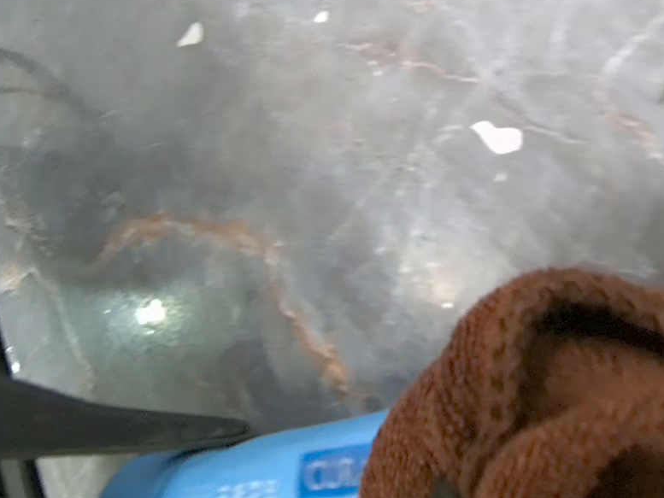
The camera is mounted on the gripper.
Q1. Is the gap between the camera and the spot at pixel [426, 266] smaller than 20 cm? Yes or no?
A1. Yes

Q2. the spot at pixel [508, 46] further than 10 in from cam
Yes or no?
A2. No

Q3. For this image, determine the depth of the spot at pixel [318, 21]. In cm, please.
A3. 15.7 cm

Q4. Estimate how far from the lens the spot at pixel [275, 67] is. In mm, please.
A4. 168 mm

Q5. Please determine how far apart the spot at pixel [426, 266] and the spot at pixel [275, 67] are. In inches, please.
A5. 2.9 in

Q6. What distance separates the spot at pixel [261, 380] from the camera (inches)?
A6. 6.5 in

